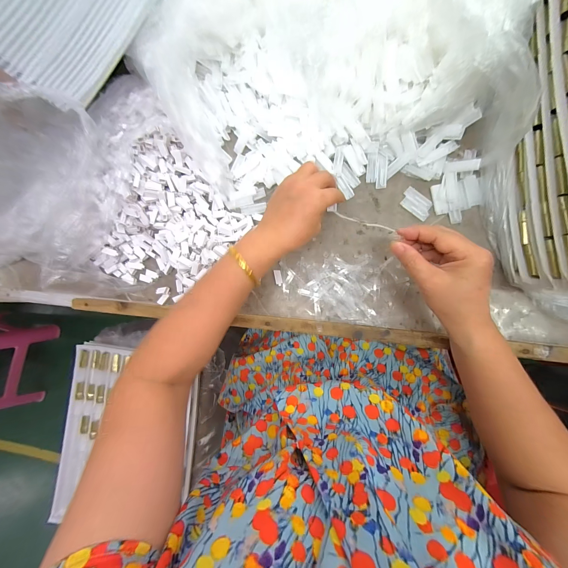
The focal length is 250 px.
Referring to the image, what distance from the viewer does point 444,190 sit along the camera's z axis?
33.6 cm

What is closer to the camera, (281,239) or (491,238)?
(281,239)

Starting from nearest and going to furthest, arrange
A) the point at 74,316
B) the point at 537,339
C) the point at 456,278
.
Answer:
the point at 456,278 < the point at 537,339 < the point at 74,316

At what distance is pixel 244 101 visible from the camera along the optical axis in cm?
38.2

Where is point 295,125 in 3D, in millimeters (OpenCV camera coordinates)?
(17, -231, 359)

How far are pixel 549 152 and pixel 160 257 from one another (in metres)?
0.505

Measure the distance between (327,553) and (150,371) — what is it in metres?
0.207

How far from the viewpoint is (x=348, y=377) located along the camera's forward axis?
0.357m

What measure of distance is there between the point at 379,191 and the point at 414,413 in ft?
1.036

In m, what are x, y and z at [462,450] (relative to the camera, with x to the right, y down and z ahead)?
(0.241, 0.224, 0.332)

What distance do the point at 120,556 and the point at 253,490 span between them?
89 mm

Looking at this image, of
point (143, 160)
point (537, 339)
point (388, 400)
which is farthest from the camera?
point (143, 160)

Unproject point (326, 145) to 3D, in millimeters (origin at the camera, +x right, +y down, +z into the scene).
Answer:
(62, -202, 360)

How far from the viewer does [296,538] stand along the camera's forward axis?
6.58 inches

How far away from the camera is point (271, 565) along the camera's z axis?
15.3 cm

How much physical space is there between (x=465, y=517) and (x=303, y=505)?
0.402 ft

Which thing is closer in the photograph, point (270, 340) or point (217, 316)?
point (217, 316)

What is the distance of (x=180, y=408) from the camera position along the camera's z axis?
10.32 inches

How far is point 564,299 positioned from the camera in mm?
293

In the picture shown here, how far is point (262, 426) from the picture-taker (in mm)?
302

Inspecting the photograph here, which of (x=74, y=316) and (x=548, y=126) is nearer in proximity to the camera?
(x=548, y=126)

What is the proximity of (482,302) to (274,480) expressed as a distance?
0.246 meters

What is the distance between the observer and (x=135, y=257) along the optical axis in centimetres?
40.6
